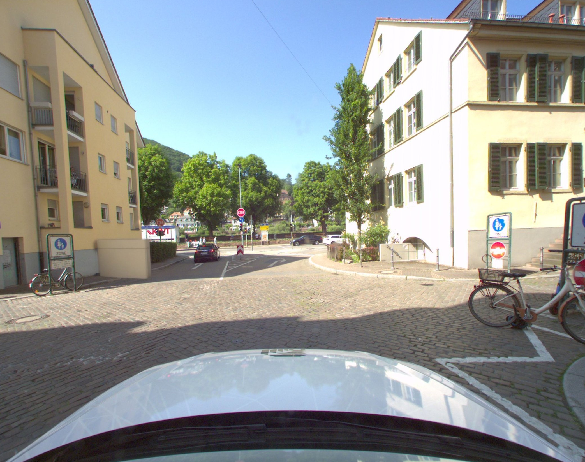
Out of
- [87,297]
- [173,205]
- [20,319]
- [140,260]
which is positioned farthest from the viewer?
[173,205]

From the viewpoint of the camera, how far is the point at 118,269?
16.2m

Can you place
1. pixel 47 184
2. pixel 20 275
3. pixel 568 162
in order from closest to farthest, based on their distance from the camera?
pixel 20 275
pixel 568 162
pixel 47 184

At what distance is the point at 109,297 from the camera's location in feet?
25.9

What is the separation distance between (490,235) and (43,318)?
43.4 feet

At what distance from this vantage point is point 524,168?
37.9ft

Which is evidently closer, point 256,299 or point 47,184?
point 256,299

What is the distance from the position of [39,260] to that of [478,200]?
19033mm

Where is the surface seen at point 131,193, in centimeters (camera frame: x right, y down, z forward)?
(-1153, -263, 1898)

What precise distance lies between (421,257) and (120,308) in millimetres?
14109

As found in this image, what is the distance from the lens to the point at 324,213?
1992 inches

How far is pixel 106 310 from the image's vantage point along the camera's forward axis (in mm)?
6302

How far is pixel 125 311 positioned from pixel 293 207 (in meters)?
52.8

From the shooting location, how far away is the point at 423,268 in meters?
11.1

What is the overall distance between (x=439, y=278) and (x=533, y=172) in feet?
20.6

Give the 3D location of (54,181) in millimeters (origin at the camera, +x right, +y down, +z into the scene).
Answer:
(-12388, -2553, 13679)

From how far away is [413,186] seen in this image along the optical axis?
1480cm

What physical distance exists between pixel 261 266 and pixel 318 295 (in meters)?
8.84

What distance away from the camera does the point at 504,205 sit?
11.4 meters

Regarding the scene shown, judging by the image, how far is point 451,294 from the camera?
709 cm

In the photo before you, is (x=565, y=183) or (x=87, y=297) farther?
(x=565, y=183)

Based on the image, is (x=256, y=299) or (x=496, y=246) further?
(x=496, y=246)

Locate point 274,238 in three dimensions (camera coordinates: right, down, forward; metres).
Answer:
(-3.23, 1.38, 46.61)
